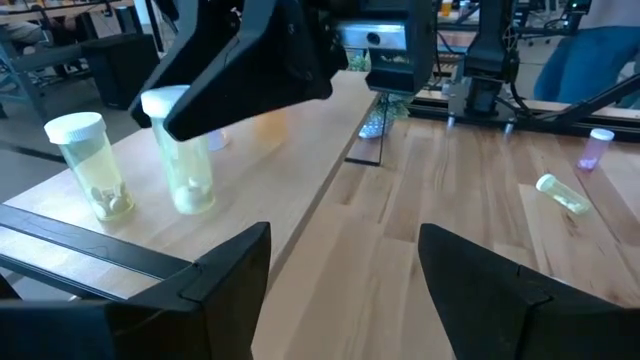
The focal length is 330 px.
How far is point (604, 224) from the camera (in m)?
0.404
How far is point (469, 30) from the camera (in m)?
1.524
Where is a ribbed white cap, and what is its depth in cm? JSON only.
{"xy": [78, 126], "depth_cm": 17.3}
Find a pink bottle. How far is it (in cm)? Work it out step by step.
Position in the image: (601, 138)
Endpoints: (584, 169), (605, 129)
Size in the image = √((605 - 584)² + (169 - 129)²) = 45 px
Physical size ≈ 6.5 cm
Distance from the camera = focal length × physical size / size in the image = 330 × 6.5 / 45 = 47.7 cm
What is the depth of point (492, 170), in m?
0.512
